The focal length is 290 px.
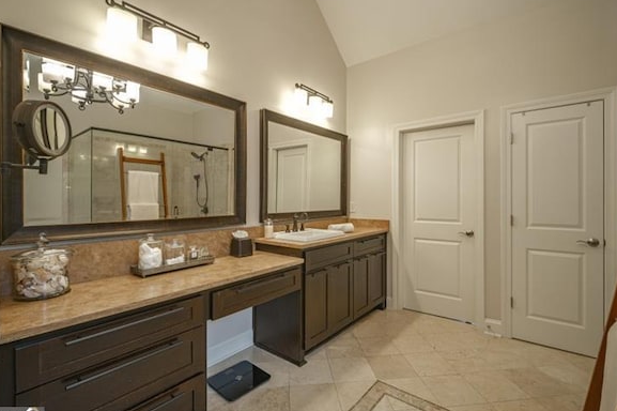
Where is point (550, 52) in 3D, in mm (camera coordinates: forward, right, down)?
(2406, 2125, -1338)

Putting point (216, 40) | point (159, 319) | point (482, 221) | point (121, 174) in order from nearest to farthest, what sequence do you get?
point (159, 319), point (121, 174), point (216, 40), point (482, 221)

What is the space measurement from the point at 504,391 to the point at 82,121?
3102 mm

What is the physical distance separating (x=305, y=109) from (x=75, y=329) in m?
2.56

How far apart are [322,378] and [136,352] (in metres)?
1.30

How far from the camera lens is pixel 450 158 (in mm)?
3043

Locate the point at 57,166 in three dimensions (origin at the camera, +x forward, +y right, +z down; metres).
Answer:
(1.54, -1.30, -0.20)

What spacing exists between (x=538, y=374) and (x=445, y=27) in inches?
127

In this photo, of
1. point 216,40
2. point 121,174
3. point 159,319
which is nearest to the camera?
point 159,319

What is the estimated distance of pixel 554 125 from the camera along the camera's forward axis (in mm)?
2407

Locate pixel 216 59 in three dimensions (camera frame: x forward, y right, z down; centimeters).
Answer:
(223, -71, -113)

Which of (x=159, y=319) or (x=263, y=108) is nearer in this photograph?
(x=159, y=319)

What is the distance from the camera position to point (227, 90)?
231 cm

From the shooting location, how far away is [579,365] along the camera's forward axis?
2.19 m

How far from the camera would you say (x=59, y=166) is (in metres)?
1.55

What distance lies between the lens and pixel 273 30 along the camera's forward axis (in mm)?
2664

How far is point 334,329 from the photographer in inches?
100

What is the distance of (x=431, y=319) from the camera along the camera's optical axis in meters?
3.08

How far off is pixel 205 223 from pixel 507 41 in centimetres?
316

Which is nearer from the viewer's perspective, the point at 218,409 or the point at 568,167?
the point at 218,409

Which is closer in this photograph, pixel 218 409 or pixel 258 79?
pixel 218 409

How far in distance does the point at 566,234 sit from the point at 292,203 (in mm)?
2456

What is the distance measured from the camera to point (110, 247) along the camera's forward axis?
1.72 m
